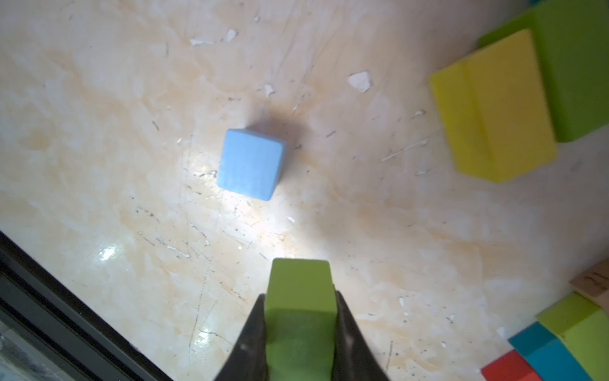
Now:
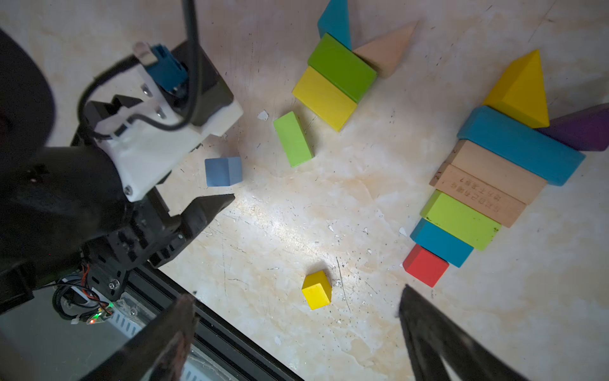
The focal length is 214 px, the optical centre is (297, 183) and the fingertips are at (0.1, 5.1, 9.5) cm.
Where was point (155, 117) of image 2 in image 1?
out of view
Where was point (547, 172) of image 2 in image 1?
out of view
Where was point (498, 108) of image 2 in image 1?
out of view
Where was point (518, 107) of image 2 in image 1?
out of view
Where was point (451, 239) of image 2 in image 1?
[579, 374]
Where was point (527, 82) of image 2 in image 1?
out of view
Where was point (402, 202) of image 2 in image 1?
[520, 295]
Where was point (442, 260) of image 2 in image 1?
out of view
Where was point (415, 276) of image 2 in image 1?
out of view
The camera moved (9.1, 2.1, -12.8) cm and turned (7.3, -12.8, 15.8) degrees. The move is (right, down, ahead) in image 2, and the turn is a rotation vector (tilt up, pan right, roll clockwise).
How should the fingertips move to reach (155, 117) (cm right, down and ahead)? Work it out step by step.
Same point in image 1: out of view, so can't triangulate
Depth by eye ≈ 12.2 cm
Right of the camera ≈ -8.1 cm
Down from the camera ≈ -3.5 cm
Offset = (right, down, depth) − fingertips = (-8.1, -3.5, 12.2) − (0.1, 5.1, 9.5) = (-8.2, -8.6, 2.7) cm
Would the fingertips close on that exact spot? no
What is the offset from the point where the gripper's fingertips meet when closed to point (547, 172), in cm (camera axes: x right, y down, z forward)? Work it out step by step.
Same point in image 1: out of view, so can't triangulate
Depth by eye ≈ 18.8 cm
Right of the camera ≈ 22.2 cm
Down from the camera ≈ -0.8 cm
Offset = (right, down, depth) − fingertips = (22.2, -0.8, 18.8) − (0.1, 5.1, 9.5) = (22.1, -5.9, 9.3) cm
Would the fingertips close on that exact spot? no
